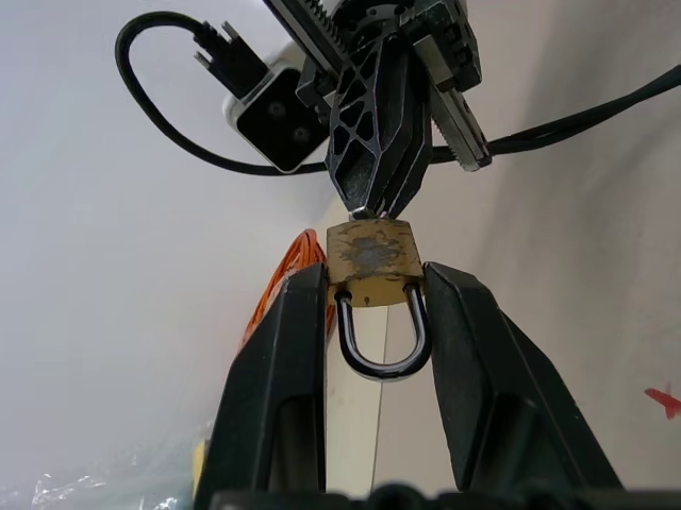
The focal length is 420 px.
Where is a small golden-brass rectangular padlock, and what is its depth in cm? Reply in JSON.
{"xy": [372, 254], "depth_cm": 10.9}
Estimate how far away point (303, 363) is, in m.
0.067
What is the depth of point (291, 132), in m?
0.211
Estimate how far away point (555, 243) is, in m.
0.228
